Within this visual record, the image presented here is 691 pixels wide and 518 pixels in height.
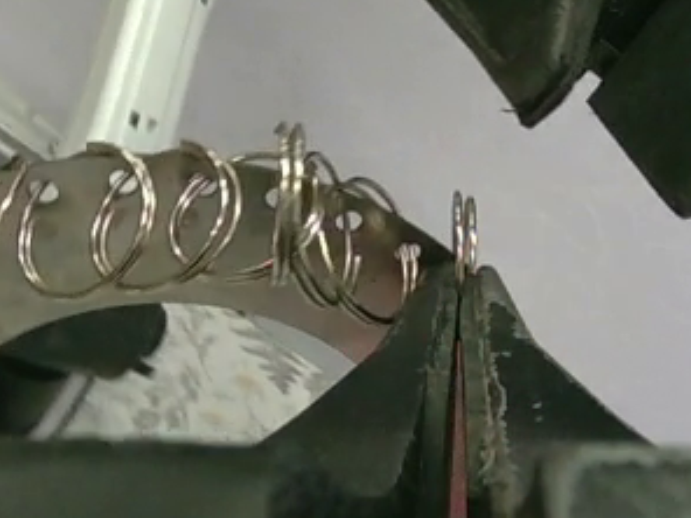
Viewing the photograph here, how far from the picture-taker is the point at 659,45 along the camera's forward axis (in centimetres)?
20.8

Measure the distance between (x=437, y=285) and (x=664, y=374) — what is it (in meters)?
0.786

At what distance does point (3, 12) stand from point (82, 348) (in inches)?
15.72

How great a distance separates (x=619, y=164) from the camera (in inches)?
29.95

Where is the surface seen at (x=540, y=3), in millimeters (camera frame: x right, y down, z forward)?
(38, -50, 172)

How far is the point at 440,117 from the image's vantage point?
76.4 centimetres

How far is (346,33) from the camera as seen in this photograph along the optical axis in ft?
2.427

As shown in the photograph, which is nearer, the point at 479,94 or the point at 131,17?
the point at 131,17

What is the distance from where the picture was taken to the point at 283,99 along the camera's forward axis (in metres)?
0.775

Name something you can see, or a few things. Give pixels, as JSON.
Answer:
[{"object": "thin split keyring", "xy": [465, 222]}]

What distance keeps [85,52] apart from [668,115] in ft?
2.193

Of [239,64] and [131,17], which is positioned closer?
[131,17]

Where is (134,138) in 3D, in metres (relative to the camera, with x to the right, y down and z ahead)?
(-0.109, -0.064, 0.492)

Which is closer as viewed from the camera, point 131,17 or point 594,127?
point 131,17

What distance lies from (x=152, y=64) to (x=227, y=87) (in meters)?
0.279

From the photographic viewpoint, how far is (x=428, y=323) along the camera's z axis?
116 mm

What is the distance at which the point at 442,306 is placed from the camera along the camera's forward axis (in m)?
0.123

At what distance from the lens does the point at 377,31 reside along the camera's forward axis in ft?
2.411
